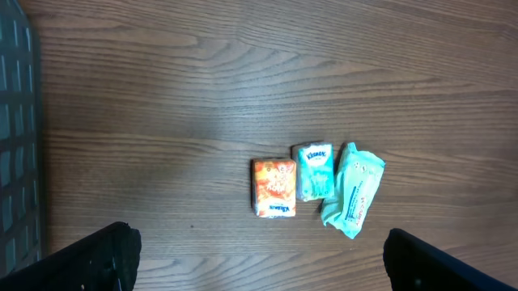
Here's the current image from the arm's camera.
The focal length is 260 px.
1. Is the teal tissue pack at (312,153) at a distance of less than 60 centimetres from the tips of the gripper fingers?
yes
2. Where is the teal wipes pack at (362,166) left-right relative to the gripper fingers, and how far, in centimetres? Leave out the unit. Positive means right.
14.3
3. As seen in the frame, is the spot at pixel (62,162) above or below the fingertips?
above
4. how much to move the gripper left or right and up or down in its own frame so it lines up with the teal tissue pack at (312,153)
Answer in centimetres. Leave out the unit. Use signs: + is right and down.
[6.6, 8.7]
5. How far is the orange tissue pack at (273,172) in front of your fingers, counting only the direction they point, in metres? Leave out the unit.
0.209
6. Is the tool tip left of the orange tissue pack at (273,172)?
yes
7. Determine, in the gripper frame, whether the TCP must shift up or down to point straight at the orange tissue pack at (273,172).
down
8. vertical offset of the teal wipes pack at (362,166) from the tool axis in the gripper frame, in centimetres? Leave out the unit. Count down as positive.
11.6
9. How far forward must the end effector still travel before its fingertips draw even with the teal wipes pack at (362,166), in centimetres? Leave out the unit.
24.8
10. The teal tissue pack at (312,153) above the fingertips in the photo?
yes
